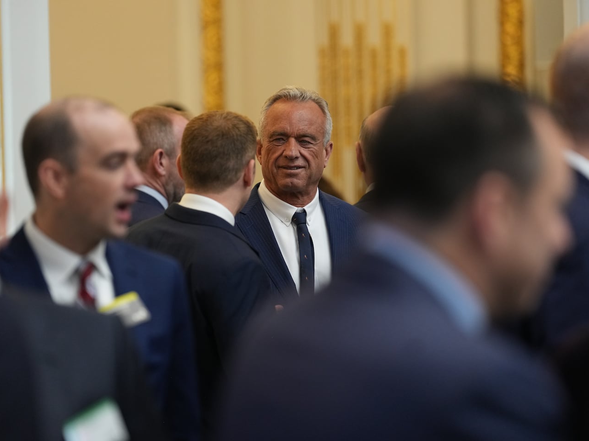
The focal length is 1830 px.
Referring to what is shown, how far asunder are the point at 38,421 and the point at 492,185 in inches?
38.4

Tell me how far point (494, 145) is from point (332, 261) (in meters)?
5.38

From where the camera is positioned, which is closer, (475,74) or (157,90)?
(475,74)

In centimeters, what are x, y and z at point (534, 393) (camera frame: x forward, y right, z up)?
(233, 31, -22)

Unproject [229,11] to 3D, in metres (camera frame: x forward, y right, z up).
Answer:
(13.97, -0.50, 1.60)

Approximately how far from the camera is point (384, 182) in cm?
267

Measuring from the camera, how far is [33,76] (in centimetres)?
869

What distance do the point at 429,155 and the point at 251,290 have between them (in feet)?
11.9

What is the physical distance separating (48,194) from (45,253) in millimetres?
177

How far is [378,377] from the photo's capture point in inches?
89.7

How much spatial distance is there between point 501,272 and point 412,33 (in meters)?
11.6

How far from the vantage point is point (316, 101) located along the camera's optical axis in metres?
8.80

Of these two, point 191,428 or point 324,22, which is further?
point 324,22

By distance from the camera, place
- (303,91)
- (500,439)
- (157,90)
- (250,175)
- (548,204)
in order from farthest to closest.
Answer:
(157,90), (303,91), (250,175), (548,204), (500,439)

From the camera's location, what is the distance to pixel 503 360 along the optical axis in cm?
230

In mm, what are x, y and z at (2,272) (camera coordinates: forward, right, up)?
(4574, -733, -130)

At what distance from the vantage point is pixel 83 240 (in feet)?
15.3

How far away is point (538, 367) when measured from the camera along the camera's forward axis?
7.93ft

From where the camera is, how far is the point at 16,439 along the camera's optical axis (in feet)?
9.93

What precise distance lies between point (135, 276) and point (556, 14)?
9140mm

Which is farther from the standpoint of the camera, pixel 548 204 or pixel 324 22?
pixel 324 22

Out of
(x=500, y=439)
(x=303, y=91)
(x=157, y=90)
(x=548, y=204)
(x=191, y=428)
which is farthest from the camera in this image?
(x=157, y=90)

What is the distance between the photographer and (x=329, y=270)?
788 cm
